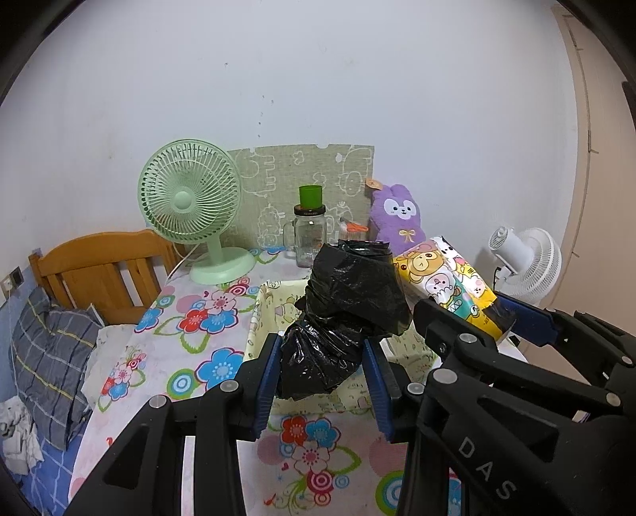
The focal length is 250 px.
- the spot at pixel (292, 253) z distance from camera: 25.9 in
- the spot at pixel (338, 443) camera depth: 9.1 in
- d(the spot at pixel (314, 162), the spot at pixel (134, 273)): 26.5 in
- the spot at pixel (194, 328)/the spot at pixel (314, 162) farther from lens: the spot at pixel (314, 162)
